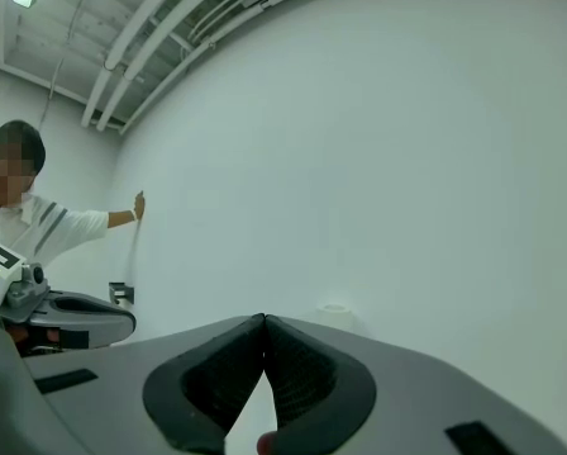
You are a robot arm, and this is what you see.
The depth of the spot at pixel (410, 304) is 298mm.
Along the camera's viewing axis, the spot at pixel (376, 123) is 383mm out.
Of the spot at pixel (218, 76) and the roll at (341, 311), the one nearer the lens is the roll at (341, 311).
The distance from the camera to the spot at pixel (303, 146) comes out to 468mm.
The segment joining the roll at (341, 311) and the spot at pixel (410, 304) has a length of 128mm.
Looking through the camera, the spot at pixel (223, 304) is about 503mm away.
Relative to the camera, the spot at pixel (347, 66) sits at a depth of 442mm.
